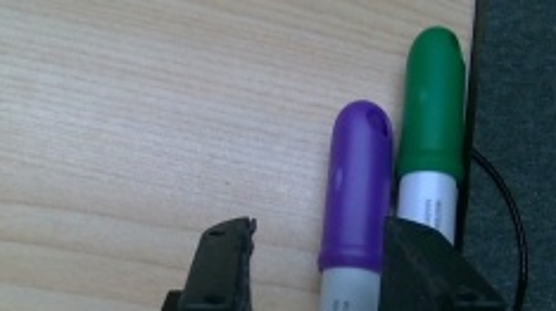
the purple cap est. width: 15 millimeters
